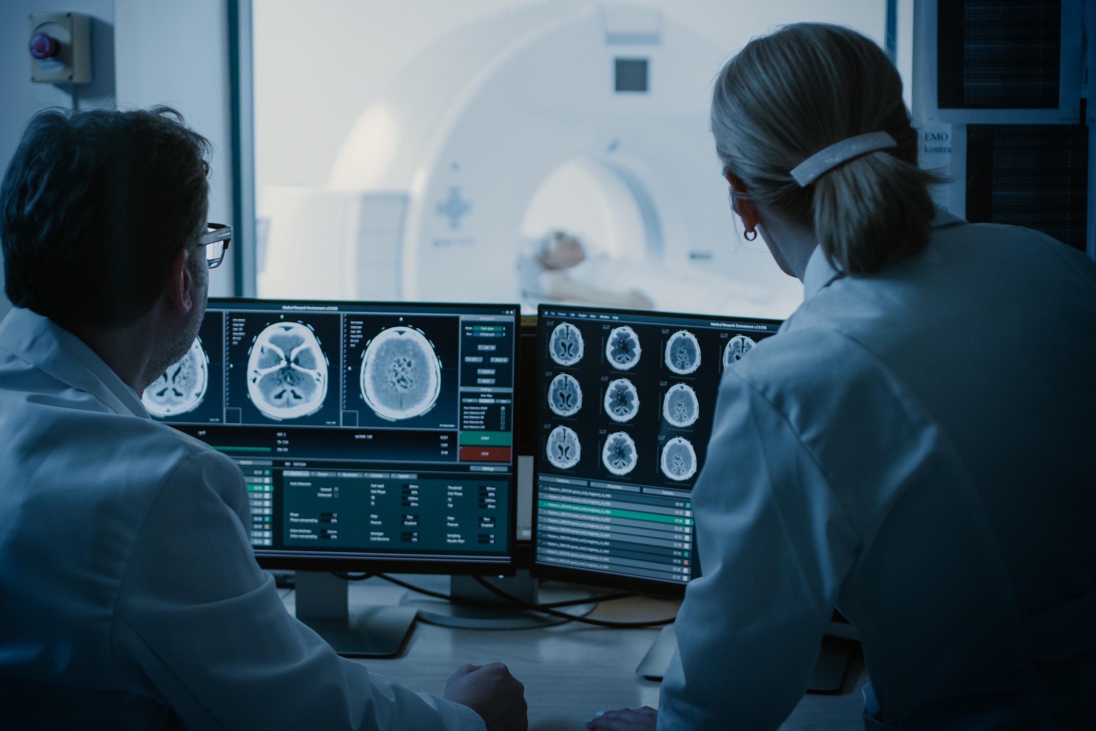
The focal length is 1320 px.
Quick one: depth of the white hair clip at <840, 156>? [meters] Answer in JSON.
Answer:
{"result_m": 1.115}
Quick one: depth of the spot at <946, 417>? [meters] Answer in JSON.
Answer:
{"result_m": 1.063}
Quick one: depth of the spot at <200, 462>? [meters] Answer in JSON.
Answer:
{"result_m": 1.101}
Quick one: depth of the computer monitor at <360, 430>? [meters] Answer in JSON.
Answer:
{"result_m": 1.504}
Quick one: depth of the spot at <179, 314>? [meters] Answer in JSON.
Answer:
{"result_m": 1.232}
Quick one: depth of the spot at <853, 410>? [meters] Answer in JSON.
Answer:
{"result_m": 1.067}
